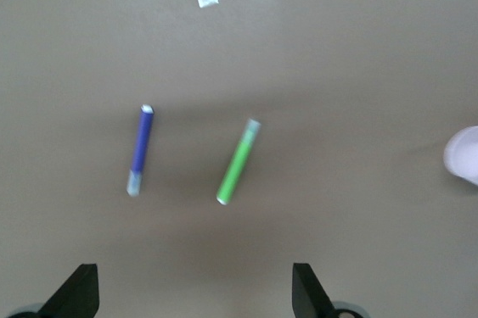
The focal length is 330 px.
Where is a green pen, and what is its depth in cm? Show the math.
Position in the image: (238, 161)
Edge pixels: (220, 203), (256, 121)
Apparent size = sqrt((256 - 220)**2 + (203 - 121)**2) = 90 px
Actual size ~ 13.1 cm
Depth = focal length * actual size / apparent size = 330 * 13.1 / 90 = 48.0 cm
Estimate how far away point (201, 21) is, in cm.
42.1
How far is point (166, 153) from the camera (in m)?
0.472
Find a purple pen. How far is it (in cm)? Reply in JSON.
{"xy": [139, 149], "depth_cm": 46.2}
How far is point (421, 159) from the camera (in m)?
0.485
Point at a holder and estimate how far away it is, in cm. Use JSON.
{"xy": [470, 156], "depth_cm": 44.8}
